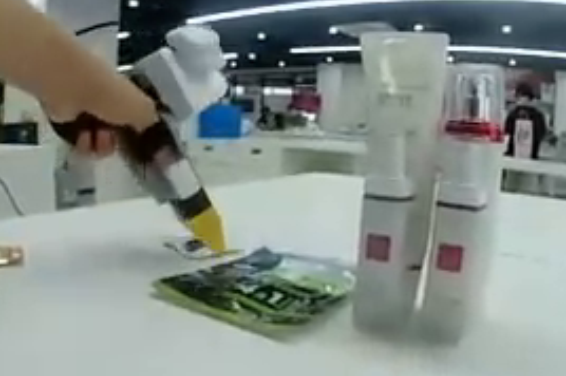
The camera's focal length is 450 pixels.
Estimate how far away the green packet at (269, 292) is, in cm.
34.6
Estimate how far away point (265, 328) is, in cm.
27.2
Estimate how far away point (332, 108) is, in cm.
545.1
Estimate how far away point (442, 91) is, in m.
0.251
